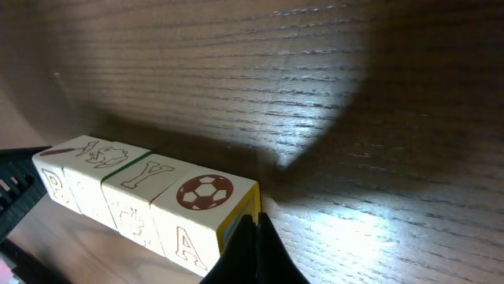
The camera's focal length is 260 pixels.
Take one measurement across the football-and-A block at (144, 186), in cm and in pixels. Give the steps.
Actual size ≈ 3.8 cm
Opposite edges: (130, 238), (154, 155)
Size in the image = √((154 - 130)² + (238 - 155)²) = 86 px
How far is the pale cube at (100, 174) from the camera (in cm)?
12.5
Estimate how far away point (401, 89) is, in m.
0.064
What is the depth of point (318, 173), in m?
0.086
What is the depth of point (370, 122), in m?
0.071
